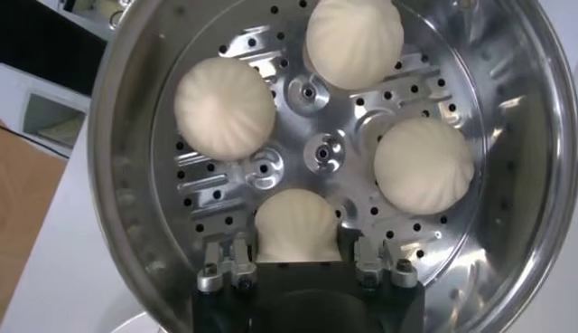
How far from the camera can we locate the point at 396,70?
245mm

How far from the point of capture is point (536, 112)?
0.665ft

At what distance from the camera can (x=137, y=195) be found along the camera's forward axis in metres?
0.214

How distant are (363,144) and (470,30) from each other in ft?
0.373

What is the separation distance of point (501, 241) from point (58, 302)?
0.497 m

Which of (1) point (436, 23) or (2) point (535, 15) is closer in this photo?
(2) point (535, 15)

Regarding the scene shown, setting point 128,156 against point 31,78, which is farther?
point 31,78

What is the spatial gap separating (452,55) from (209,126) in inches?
7.86

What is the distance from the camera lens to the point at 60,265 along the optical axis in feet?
1.252

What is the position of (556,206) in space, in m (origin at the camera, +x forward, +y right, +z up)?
(0.188, 0.169, -0.022)

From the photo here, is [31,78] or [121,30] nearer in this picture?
[121,30]

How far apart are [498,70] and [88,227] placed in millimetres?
472

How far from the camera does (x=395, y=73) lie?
0.245 meters

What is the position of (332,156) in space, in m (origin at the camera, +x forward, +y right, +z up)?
(0.244, 0.034, 0.012)

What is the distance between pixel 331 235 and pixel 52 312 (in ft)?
1.291

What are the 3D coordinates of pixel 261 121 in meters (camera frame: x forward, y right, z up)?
(0.213, -0.021, 0.036)

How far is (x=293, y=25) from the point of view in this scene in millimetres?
247

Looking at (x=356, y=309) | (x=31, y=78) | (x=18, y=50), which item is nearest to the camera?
(x=356, y=309)

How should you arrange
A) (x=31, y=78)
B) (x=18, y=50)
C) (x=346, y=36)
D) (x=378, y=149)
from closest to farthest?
(x=346, y=36)
(x=378, y=149)
(x=18, y=50)
(x=31, y=78)

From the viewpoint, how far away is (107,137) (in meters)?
0.177

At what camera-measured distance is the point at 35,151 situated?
1.087m

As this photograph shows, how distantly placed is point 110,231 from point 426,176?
0.202 metres

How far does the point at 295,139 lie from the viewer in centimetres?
24.5
